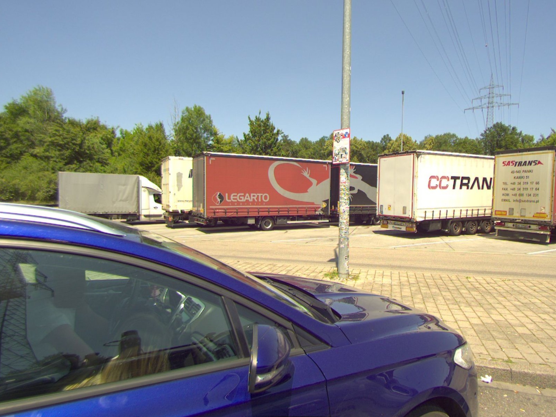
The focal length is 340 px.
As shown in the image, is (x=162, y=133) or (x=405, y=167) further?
(x=162, y=133)

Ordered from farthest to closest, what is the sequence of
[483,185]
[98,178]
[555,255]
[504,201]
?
[98,178], [483,185], [504,201], [555,255]

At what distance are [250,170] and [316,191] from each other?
14.7ft

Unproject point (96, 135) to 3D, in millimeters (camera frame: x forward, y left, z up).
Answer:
(41205, 20966, 8208)

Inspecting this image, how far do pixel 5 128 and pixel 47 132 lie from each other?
7.82 m

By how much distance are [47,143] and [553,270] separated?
44.3 metres

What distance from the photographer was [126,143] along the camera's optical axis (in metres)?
42.5

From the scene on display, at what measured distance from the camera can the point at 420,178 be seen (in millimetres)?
15657

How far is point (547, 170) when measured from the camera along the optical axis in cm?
1339

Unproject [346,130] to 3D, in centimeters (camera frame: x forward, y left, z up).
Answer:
(637, -129, 140)

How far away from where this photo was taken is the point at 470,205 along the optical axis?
1745 cm

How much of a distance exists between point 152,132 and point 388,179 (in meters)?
30.4

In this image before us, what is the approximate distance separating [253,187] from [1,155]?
1444 inches

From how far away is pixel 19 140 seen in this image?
45.4 meters

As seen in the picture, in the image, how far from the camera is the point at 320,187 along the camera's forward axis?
2078 centimetres

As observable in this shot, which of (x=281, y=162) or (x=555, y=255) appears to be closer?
(x=555, y=255)

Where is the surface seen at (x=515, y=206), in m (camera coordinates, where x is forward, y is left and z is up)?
(14.74, -10.68, 0.07)

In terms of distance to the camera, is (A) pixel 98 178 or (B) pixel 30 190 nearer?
(A) pixel 98 178

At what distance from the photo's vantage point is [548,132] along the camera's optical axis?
36561mm

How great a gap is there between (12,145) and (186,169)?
33.1m

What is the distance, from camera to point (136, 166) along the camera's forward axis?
38158 mm

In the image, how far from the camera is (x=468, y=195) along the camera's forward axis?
1731 cm

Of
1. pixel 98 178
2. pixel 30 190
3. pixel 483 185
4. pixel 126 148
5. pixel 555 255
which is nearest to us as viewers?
pixel 555 255
